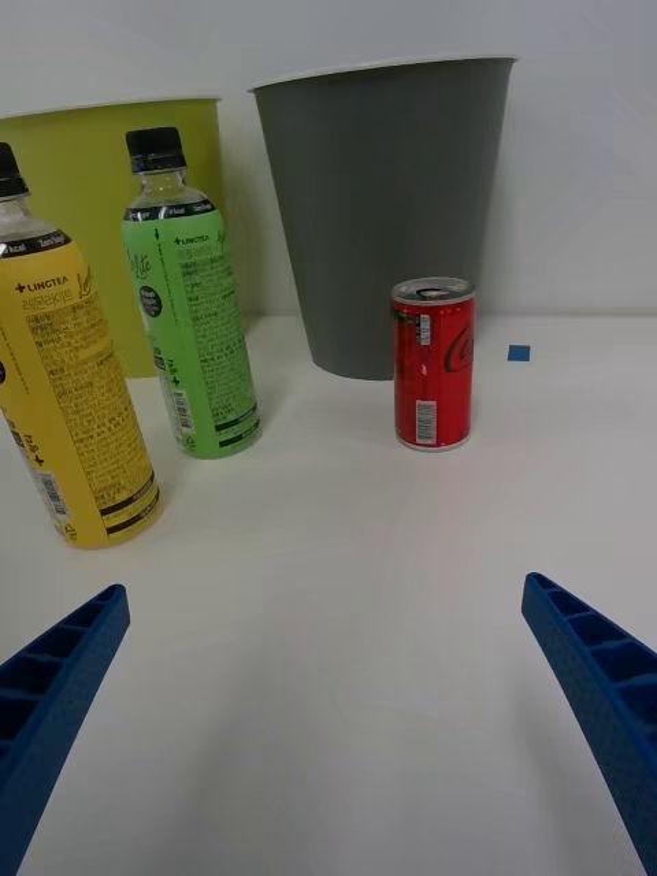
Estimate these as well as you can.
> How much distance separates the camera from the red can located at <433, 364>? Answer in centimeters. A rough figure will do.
Maybe 33cm.
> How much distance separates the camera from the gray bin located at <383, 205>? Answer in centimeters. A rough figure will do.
Maybe 39cm.
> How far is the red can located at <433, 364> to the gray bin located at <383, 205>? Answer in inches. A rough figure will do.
Straight line: 5in.
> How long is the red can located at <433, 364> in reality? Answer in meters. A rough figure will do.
close to 0.11m
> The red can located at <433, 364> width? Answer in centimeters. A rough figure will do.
I'd estimate 5cm.
